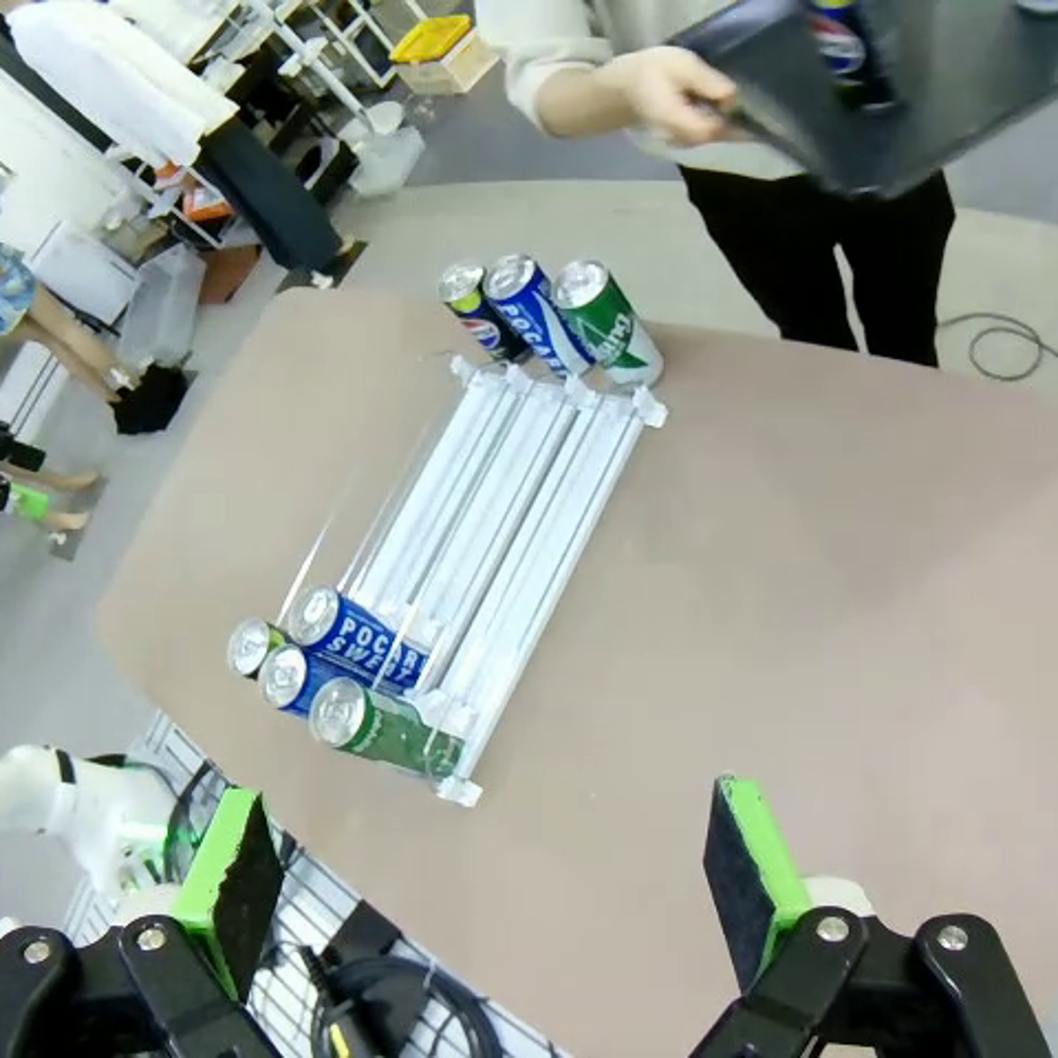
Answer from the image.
Planning a pinch grasp on the green can at (x=371, y=726): how wide is it? Measure in cm. Digits only.
=> 4.7
hey which is further back, the green can at (x=371, y=726) or the dark can at (x=459, y=287)
=> dark can
